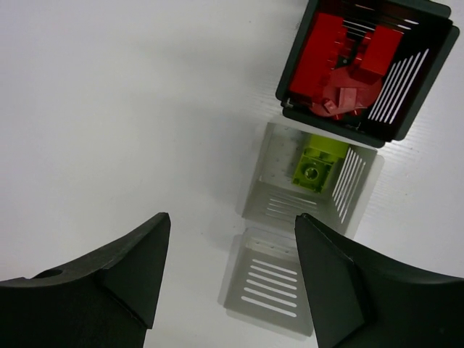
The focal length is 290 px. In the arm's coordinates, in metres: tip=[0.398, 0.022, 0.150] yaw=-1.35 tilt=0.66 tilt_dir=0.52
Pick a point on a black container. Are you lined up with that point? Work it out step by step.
Black container: at (431, 35)
Going straight down, the gripper lands at: (254, 183)
Gap right in the picture ≈ 0.111 m
Gap up in the picture ≈ 0.101 m
Picture right, in the arm's axes = (cos(yaw), sin(yaw)) = (cos(-1.35), sin(-1.35)) = (0.219, -0.976)
Picture up, in the arm's axes = (-sin(yaw), cos(yaw)) = (0.976, 0.219)
Move = gap right * picture right + gap up * picture up = 0.111 * (0.219, -0.976) + 0.101 * (0.976, 0.219) = (0.123, -0.086) m
Target = tip + move = (0.398, 0.022) + (0.123, -0.086) = (0.521, -0.064) m
Length of the move = sqrt(0.123^2 + (-0.086)^2) = 0.150 m
Lined up (within 0.02 m)? 0.150 >= 0.02, so no
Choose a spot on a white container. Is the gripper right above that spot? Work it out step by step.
White container: at (266, 293)
Going straight down, the gripper lands at: (254, 183)
Gap right in the picture ≈ 0.009 m
Gap up in the picture ≈ -0.112 m
Picture right, in the arm's axes = (cos(yaw), sin(yaw)) = (cos(-1.35), sin(-1.35)) = (0.219, -0.976)
Picture up, in the arm's axes = (-sin(yaw), cos(yaw)) = (0.976, 0.219)
Move = gap right * picture right + gap up * picture up = 0.009 * (0.219, -0.976) + (-0.112) * (0.976, 0.219) = (-0.107, -0.033) m
Target = tip + move = (0.398, 0.022) + (-0.107, -0.033) = (0.291, -0.011) m
Length of the move = sqrt((-0.107)^2 + (-0.033)^2) = 0.112 m
Lined up (within 0.02 m)? 0.112 >= 0.02, so no
